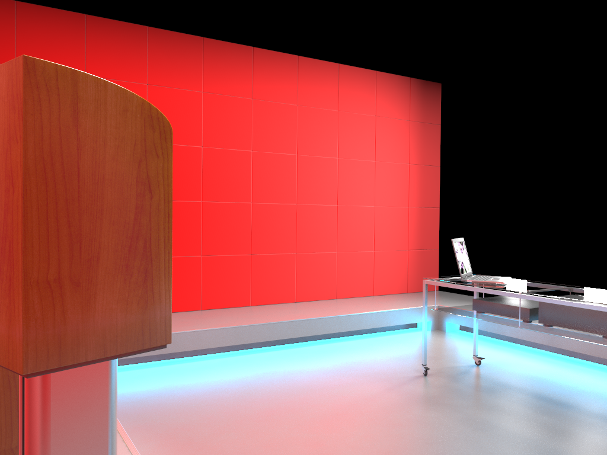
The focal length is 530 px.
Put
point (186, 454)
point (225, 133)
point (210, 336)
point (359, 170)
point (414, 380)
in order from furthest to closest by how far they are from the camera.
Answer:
point (359, 170) → point (225, 133) → point (210, 336) → point (414, 380) → point (186, 454)

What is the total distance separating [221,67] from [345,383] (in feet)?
10.1

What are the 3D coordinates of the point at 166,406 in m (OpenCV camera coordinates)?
(-0.80, 1.04, 3.05)

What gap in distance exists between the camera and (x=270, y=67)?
5.15m

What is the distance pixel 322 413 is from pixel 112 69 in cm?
325

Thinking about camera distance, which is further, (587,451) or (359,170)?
(359,170)

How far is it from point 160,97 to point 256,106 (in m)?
0.93

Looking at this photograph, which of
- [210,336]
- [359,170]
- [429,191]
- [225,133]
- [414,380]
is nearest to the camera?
[414,380]

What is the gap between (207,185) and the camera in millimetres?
4834

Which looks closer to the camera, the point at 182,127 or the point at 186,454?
the point at 186,454

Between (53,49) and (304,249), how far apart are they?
2.85m

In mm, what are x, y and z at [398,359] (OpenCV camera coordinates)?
(742, 1040, 4127)

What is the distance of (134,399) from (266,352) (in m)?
1.35

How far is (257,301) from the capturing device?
5118 millimetres

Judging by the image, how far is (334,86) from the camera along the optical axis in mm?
5529

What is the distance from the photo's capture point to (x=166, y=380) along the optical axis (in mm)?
3553

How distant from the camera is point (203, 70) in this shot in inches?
189

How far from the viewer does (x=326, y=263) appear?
5.52 m

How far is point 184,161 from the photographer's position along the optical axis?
186 inches

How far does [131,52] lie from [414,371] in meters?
3.46

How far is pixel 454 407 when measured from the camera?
3088mm

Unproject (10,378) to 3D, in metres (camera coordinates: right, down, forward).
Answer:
(-0.63, 0.32, 1.13)
